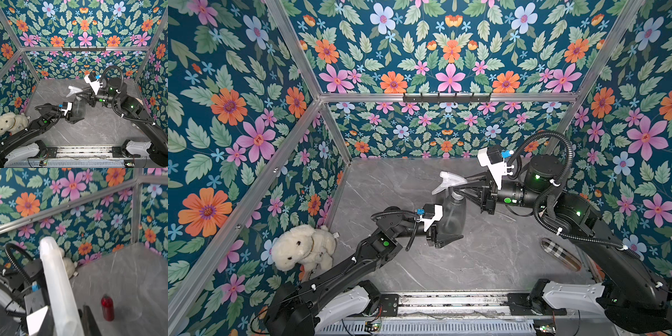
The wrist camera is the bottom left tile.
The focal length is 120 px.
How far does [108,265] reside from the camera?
2.662ft

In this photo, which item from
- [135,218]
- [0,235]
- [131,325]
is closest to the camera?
[131,325]

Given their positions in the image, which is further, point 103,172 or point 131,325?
point 103,172

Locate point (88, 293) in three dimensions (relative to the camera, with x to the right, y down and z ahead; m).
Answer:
(0.018, 0.202, 0.679)

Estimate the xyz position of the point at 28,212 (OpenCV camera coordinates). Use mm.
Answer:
(-283, -187, 581)

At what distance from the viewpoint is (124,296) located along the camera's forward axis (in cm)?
64.3

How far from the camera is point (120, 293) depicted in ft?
2.15

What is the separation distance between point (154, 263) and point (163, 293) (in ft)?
0.63

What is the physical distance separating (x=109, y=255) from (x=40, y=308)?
75.9 centimetres

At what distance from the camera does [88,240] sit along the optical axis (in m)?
0.83

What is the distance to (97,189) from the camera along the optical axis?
0.67 m

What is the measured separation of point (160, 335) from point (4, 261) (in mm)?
776

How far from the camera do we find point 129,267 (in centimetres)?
77.4

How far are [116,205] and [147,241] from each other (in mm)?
308

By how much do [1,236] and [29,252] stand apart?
6.66 inches

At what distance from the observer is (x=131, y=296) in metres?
0.64

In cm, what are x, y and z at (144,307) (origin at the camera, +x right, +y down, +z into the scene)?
(25.1, 21.8, 59.3)

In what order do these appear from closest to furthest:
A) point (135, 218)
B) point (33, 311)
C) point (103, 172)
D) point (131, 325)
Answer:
point (33, 311) < point (131, 325) < point (103, 172) < point (135, 218)

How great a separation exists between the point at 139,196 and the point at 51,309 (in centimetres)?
84.6

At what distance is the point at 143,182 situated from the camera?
2.312 feet

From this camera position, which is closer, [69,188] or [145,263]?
[69,188]

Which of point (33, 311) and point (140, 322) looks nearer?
point (33, 311)

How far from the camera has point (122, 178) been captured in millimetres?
705
